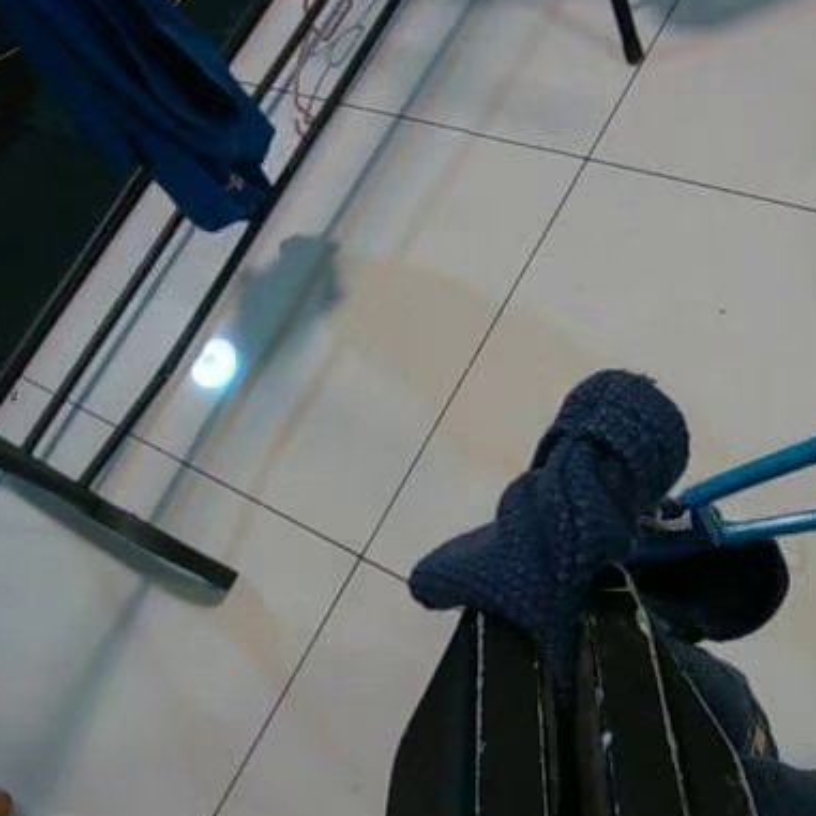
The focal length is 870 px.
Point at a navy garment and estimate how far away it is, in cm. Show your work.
Position in the image: (153, 95)
Endpoints: (74, 112), (190, 24)
Size in pixels = sqrt((190 - 74)^2 + (112 - 24)^2) = 146 px
Physical size ≈ 14.2 cm
Distance = focal length * physical size / size in pixels = 870 * 14.2 / 146 = 84.6 cm
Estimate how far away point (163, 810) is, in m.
0.953
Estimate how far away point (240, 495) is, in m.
1.065
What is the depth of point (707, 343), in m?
0.956
